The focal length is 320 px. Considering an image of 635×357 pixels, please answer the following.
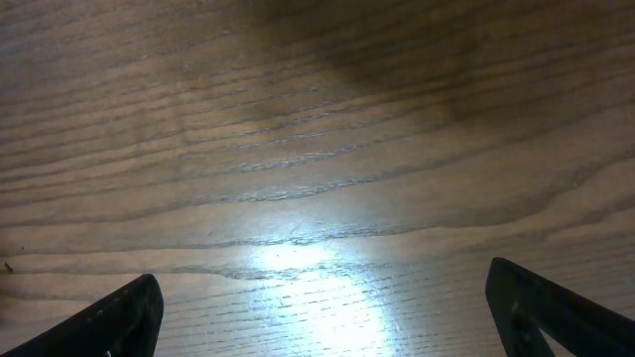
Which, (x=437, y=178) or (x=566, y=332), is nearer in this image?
(x=566, y=332)

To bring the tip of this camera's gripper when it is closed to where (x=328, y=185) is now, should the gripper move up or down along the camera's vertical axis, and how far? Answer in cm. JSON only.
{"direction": "up", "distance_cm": 3.0}

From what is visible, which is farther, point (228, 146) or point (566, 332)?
point (228, 146)

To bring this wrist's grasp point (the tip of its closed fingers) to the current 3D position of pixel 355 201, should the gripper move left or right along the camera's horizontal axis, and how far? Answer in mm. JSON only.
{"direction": "right", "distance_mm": 21}

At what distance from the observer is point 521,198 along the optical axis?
157 mm

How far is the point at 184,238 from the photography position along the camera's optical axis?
0.175m

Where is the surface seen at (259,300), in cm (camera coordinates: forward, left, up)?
(18.1, 3.1, -7.0)

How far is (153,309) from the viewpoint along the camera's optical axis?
9.1 centimetres

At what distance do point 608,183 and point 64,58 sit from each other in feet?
0.890

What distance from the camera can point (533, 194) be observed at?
0.512 ft

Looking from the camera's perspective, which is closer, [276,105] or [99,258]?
[276,105]

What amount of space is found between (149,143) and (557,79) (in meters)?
0.197

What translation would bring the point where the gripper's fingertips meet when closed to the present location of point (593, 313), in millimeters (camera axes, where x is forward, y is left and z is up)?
(-32, -55, 8)

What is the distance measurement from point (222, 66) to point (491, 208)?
0.149 meters

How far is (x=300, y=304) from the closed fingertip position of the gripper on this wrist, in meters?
0.092

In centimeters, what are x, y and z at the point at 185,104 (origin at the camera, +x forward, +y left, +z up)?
(15.9, 6.4, 3.6)

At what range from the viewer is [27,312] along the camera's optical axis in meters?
0.194

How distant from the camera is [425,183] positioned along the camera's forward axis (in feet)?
0.521

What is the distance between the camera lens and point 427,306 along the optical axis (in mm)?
174

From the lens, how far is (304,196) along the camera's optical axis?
0.165 metres

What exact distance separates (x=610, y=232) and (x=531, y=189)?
46 mm

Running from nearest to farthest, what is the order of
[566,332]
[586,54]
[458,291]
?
[566,332] < [586,54] < [458,291]

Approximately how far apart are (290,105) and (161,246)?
0.346 ft

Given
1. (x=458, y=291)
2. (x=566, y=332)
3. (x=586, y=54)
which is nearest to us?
(x=566, y=332)

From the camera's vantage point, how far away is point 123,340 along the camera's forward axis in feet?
0.269

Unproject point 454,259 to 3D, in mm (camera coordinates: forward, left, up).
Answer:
(166, -73, -43)

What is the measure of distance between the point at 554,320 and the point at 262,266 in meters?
0.135
